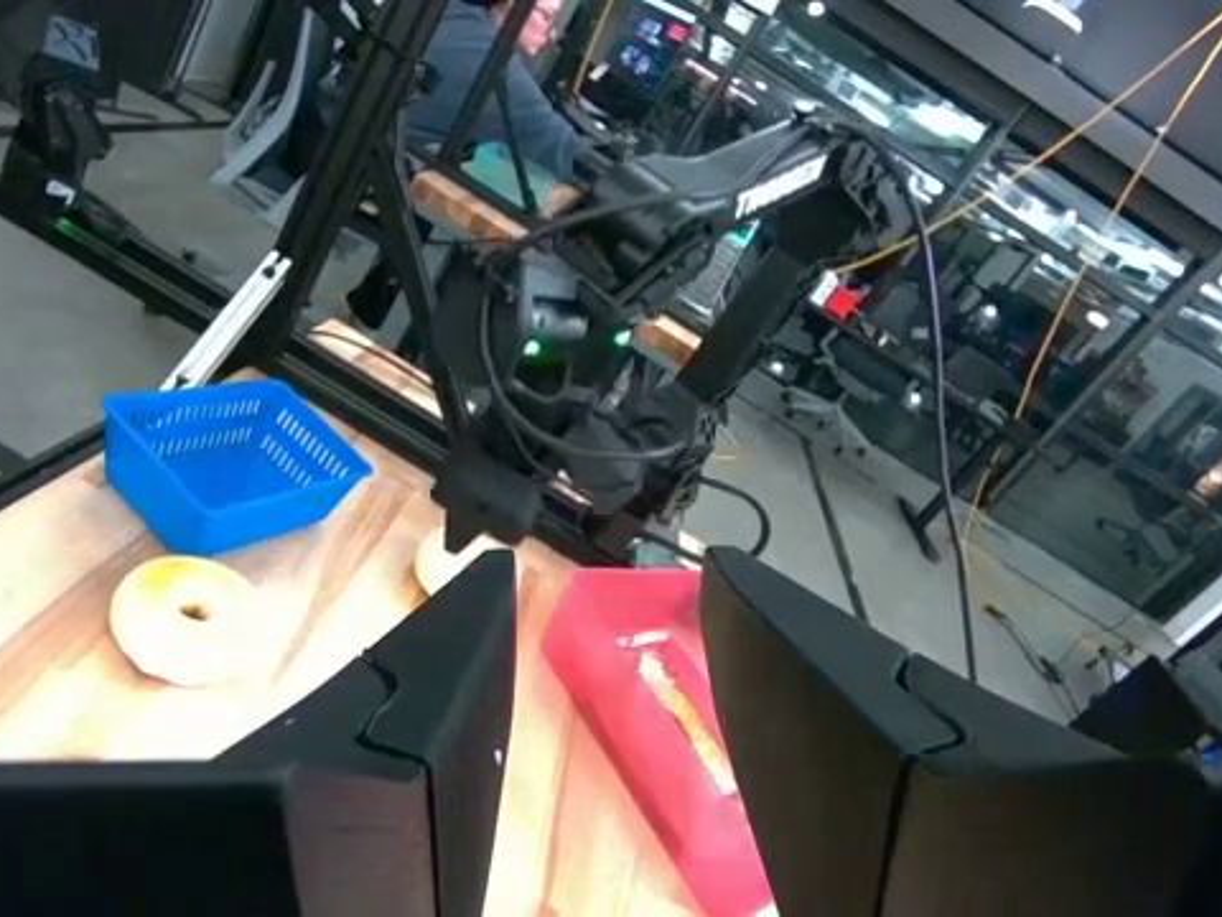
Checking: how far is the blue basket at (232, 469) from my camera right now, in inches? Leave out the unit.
24.2
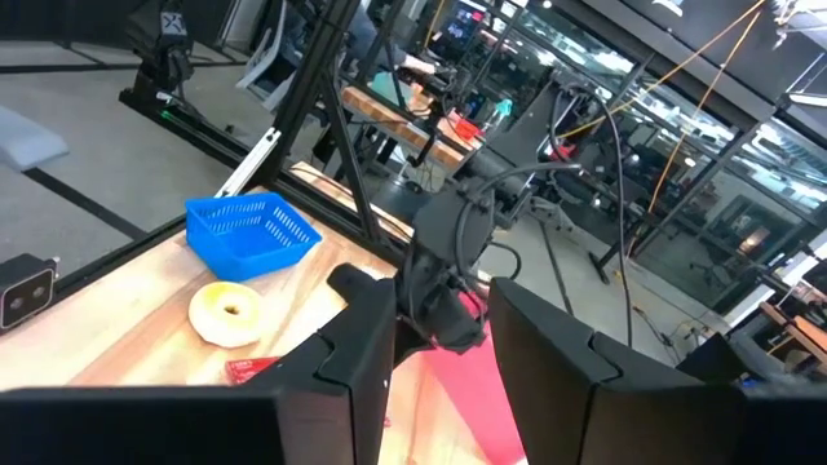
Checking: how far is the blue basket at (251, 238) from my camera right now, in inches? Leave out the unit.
24.2
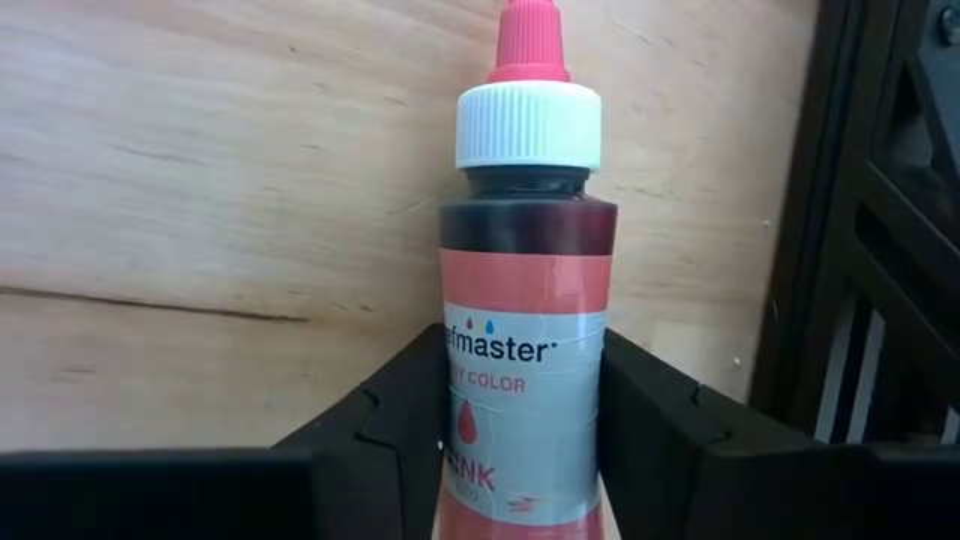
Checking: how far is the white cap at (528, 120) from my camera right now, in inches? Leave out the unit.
3.3
